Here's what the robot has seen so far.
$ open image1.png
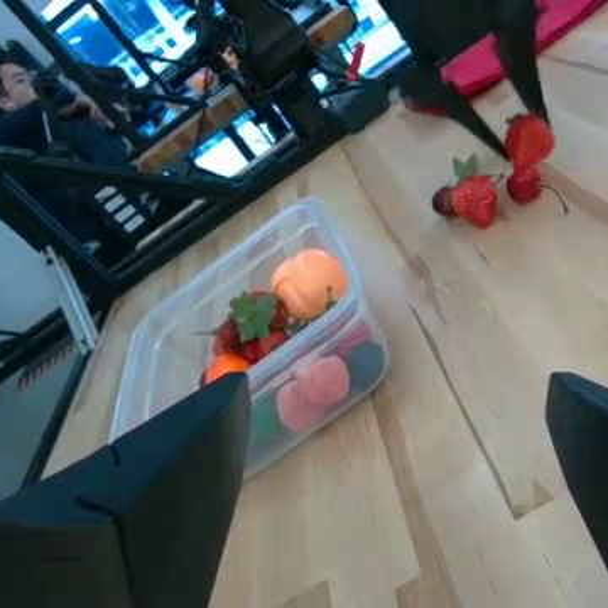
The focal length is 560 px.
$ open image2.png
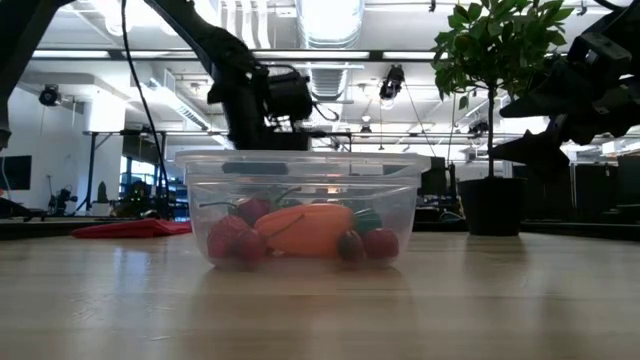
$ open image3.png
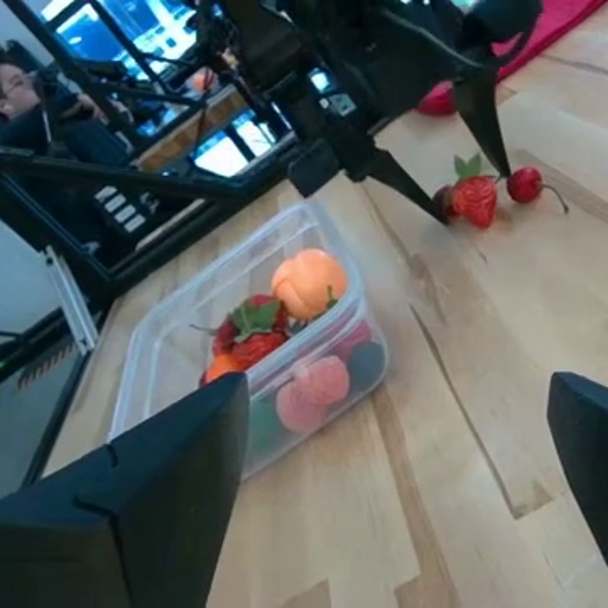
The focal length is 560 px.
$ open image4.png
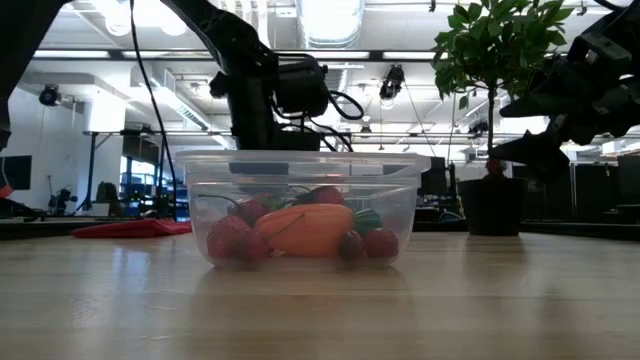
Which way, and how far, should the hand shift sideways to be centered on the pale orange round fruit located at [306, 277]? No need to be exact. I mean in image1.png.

Left: 5 centimetres

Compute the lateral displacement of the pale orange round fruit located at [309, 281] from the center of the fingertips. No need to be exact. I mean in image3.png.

Left: 5 centimetres

